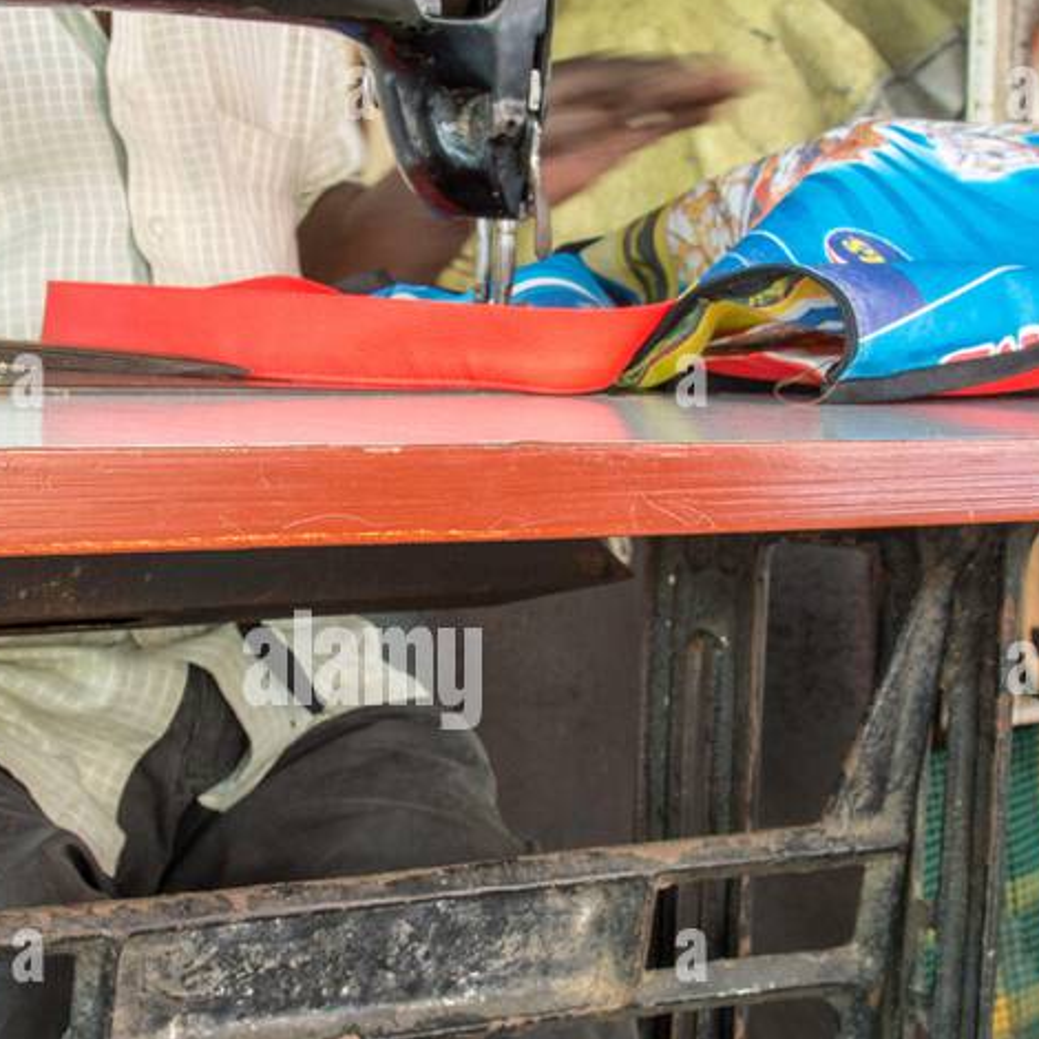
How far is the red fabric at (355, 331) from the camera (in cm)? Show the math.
Edges: (45, 315), (635, 359)
True size ~ 33.2 cm
Size in the image = sqrt((635 - 45)**2 + (359 - 315)**2) = 592 px
Focal length ~ 2770 px
Depth = focal length * true size / size in the image = 2770 * 33.2 / 592 = 155.3 cm
